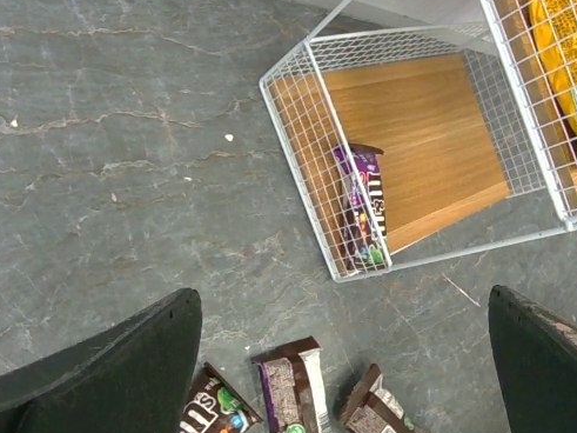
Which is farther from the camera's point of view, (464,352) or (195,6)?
(464,352)

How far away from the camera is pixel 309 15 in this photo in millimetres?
526

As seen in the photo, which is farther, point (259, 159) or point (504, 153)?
point (504, 153)

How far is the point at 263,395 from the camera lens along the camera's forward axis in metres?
0.413

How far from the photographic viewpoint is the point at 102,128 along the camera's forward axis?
0.400 meters

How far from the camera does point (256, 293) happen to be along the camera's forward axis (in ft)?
1.421

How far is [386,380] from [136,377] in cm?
41.4

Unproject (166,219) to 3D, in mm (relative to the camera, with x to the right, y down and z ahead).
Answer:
(-93, 3, 409)

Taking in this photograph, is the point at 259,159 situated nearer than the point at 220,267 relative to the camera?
No

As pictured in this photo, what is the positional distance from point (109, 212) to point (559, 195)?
0.307 metres

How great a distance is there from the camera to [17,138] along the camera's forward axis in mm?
370

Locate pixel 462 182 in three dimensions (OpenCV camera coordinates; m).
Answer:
(0.204, -0.039, 0.576)

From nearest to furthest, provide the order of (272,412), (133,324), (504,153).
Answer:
(133,324) < (272,412) < (504,153)

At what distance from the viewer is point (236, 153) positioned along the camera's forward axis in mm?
452

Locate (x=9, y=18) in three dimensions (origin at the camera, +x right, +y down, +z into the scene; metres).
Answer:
(-0.194, -0.139, 0.385)

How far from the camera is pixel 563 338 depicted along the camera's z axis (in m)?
0.093

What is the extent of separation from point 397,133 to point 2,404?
505 mm

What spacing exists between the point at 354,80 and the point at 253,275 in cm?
23.2

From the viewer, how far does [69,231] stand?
374mm

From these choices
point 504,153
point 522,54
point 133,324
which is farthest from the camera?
point 504,153

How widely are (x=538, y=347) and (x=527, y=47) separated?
0.224 m

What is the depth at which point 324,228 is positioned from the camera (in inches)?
18.69

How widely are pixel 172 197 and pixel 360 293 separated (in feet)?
0.648
